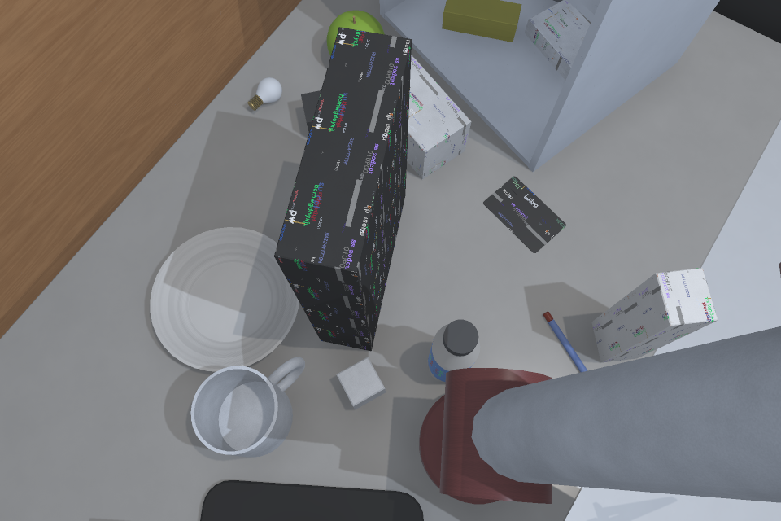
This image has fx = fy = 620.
Please report the distance between the lens and the block @ (482, 18). Measure in centimetres.
Close to 76.2 cm.
For this image, determine the depth of the card @ (524, 214). Measure in centimetres.
It's 72.0 cm away.
does the pen @ (565, 342) exceed 200 cm in distance from the camera
Return a boolean.
false
What's the depth of the box @ (655, 315) in this frame? Measure in centimetres.
Around 52.1 cm.
From the camera's point of view, is point (405, 312) more than 100 cm away? Return a boolean.
false
distance from point (209, 239) to the card @ (524, 214)? Measure in centimetres.
They're about 36.2 cm apart.
